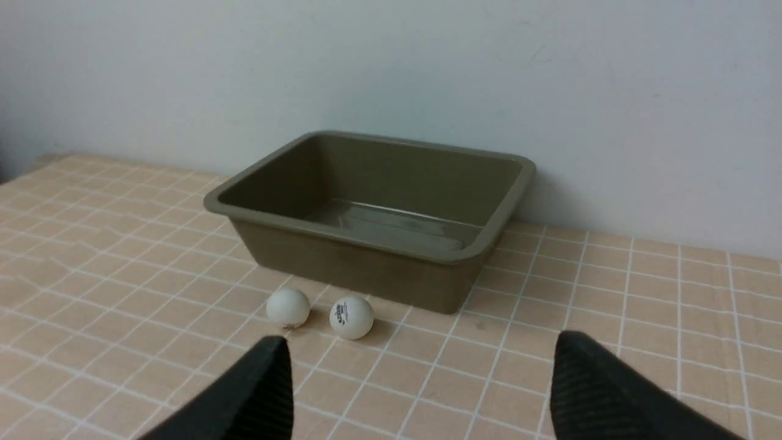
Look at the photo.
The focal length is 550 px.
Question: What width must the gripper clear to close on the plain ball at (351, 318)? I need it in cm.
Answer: Somewhere near 3.9 cm.

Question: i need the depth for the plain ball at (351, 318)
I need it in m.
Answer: Maybe 0.489 m.

